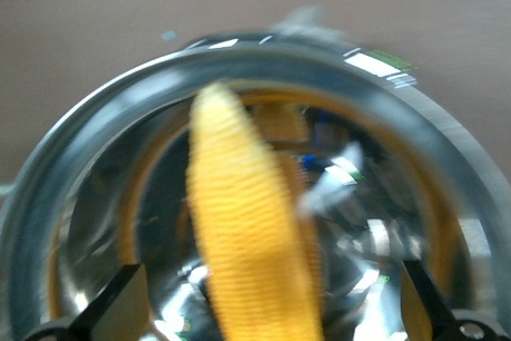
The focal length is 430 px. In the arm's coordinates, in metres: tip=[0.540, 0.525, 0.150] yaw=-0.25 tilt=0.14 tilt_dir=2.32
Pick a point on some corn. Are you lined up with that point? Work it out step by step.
Corn: pixel (252, 244)
Where the gripper would land: (286, 245)
Gap right in the picture: about -0.014 m
Gap up in the picture: about 0.002 m
Picture right, in the arm's axes = (cos(yaw), sin(yaw)) = (cos(-0.25), sin(-0.25)) = (0.969, -0.247)
Picture up, in the arm's axes = (-sin(yaw), cos(yaw)) = (0.247, 0.969)
Move = gap right * picture right + gap up * picture up = -0.014 * (0.969, -0.247) + 0.002 * (0.247, 0.969) = (-0.013, 0.005) m
Target = tip + move = (0.540, 0.525) + (-0.013, 0.005) = (0.527, 0.530) m
Distance to move = sqrt((-0.013)^2 + 0.005^2) = 0.014 m
Lined up (within 0.02 m)? 0.014 < 0.02, so yes
